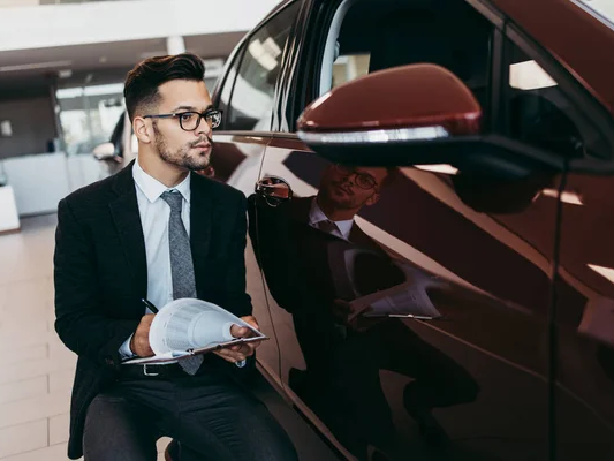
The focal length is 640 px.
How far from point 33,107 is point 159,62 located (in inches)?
682

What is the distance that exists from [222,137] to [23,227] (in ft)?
30.1

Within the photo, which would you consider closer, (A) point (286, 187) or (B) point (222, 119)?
(A) point (286, 187)

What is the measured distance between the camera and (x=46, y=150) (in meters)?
17.4

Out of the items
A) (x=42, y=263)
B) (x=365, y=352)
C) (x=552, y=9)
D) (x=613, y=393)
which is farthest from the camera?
(x=42, y=263)

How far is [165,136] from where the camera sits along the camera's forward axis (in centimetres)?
161

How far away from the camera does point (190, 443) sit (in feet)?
5.32

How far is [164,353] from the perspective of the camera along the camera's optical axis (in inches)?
54.0

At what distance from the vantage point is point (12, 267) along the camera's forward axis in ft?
22.2

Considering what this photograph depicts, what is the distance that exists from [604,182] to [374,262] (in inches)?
17.5

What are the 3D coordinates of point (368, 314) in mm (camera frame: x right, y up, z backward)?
(110, -150, -1156)

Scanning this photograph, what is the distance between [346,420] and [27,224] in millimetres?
10583

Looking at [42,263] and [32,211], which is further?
[32,211]

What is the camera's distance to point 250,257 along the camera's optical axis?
1793mm

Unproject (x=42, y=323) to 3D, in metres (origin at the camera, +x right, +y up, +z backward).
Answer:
(-1.83, -0.64, -4.44)

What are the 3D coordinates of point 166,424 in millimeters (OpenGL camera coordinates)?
(-356, -491, -1625)

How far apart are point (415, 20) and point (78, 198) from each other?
3.11 feet

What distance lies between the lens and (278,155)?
1605 mm

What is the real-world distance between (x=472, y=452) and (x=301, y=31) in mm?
1204

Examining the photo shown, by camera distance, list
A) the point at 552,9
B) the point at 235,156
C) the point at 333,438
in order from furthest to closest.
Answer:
1. the point at 235,156
2. the point at 333,438
3. the point at 552,9

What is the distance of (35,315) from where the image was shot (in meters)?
4.67

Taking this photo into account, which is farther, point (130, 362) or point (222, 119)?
point (222, 119)

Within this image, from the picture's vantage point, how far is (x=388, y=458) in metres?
1.16
